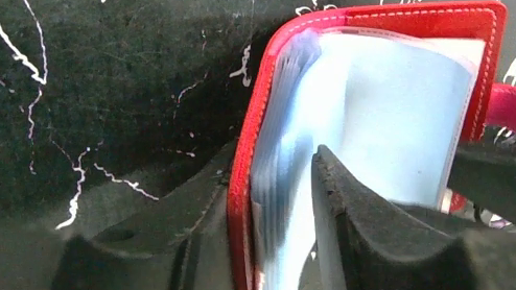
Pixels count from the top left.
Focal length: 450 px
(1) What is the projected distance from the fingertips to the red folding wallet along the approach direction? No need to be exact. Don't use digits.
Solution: Four centimetres.
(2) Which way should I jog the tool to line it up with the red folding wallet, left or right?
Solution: Right.
